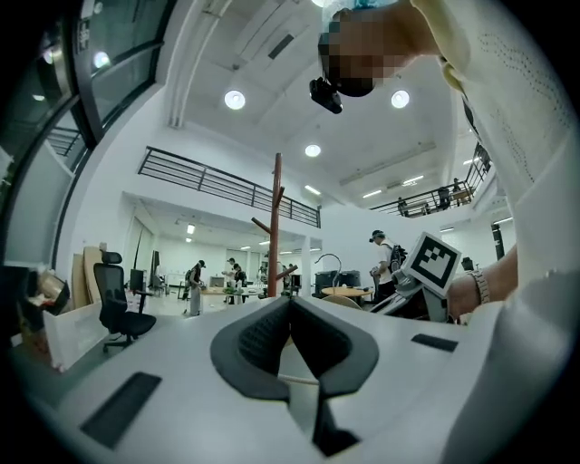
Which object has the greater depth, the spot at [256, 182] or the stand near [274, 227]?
The spot at [256, 182] is farther.
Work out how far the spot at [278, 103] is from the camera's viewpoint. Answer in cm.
Somewhere near 313.2 cm.
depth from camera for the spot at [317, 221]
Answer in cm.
Somewhere near 590.9 cm.
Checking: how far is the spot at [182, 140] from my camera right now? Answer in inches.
The spot at [182, 140] sits about 120.3 in away.
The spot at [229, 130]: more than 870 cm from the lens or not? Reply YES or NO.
NO
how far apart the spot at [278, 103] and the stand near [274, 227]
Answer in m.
4.541 m
